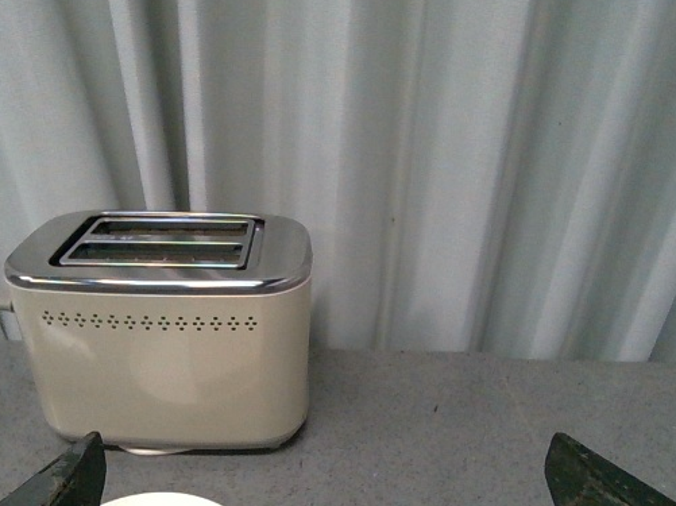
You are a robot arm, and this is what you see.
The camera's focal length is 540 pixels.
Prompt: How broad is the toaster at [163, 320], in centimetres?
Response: 23.6 cm

